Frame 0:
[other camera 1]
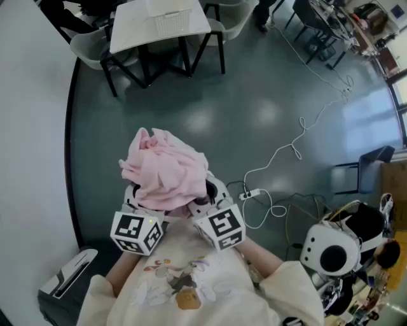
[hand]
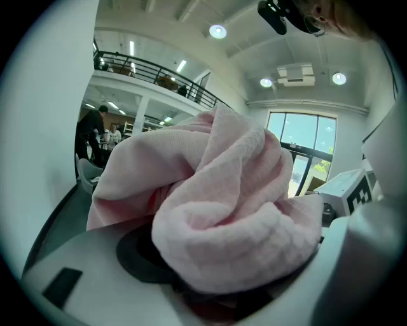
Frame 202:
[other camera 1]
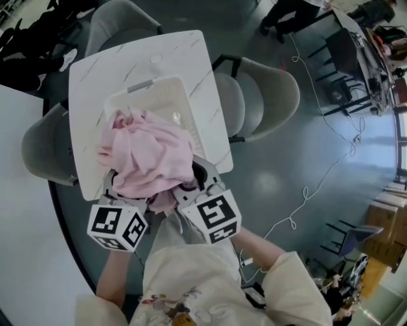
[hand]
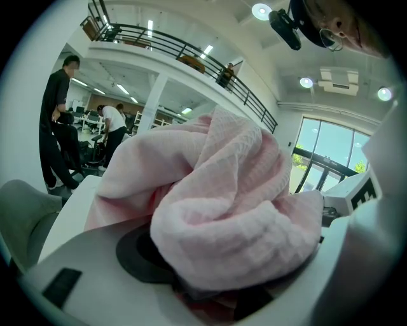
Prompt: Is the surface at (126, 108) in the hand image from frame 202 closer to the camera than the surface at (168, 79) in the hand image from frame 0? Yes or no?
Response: No.

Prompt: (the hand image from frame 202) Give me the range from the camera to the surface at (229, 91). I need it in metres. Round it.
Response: 2.6

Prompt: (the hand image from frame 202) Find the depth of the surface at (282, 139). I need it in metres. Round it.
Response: 3.8

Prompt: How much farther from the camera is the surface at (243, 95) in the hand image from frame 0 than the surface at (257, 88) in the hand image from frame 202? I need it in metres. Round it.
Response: 1.6

